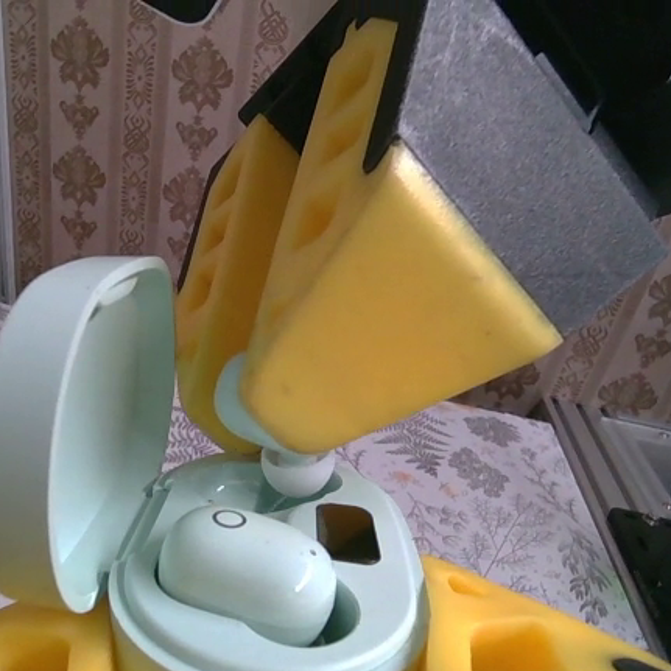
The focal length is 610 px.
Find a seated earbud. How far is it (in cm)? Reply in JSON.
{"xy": [243, 567], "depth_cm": 6.6}
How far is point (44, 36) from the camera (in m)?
0.666
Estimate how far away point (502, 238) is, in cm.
7.5
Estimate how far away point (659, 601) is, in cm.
46.4
